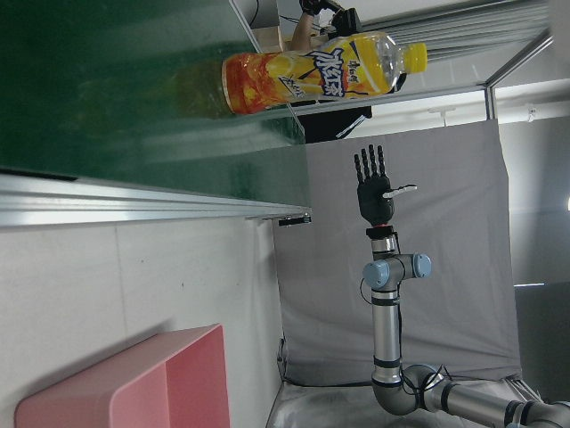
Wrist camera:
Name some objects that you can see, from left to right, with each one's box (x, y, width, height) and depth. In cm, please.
1. pink plastic bin: [15, 325, 215, 103]; 66.9 cm
2. yellow drink bottle: [222, 31, 206, 83]; 41.8 cm
3. gray curtain: [273, 121, 247, 265]; 162.0 cm

